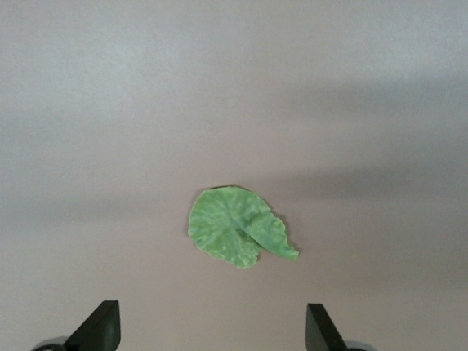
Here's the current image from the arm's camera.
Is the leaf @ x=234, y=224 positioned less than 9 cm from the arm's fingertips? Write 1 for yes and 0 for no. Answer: 0
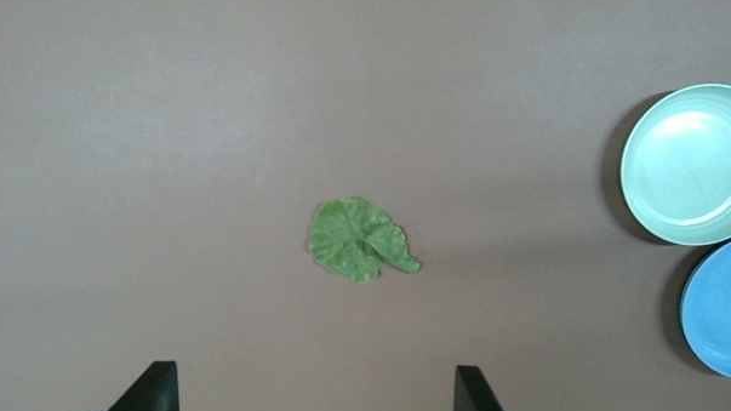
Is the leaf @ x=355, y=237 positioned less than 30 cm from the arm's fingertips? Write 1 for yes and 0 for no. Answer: 0
